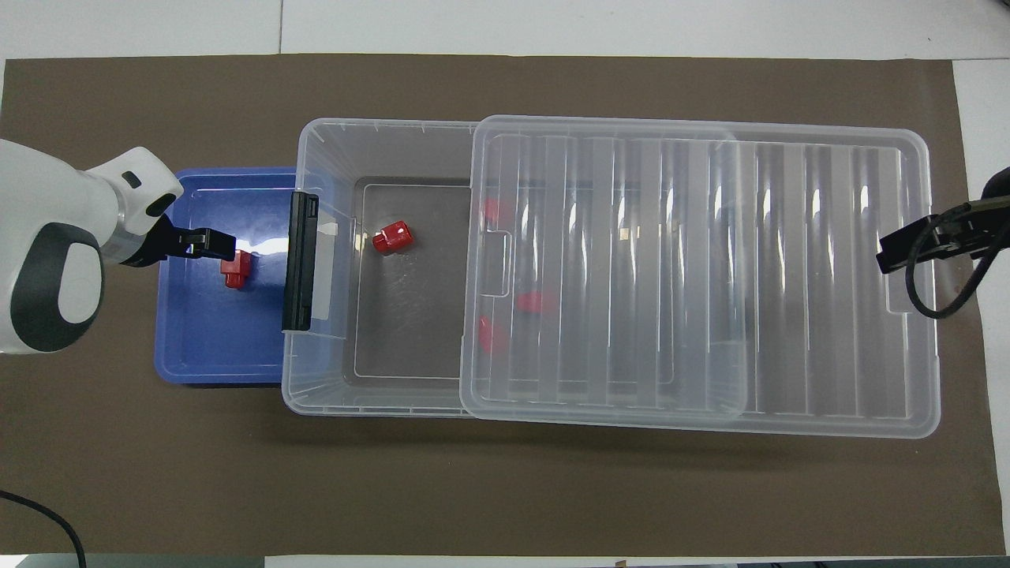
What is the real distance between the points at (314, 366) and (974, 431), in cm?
101.8
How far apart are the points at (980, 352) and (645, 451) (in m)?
0.548
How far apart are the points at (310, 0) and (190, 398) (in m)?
0.681
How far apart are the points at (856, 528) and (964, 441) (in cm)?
21.7
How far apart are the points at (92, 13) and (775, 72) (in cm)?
115.5
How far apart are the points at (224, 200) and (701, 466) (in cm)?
86.0
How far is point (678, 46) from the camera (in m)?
0.902
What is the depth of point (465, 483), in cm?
82.0
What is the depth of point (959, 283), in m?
0.848
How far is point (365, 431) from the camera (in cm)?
83.7
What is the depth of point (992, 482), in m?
0.816
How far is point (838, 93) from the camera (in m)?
0.890
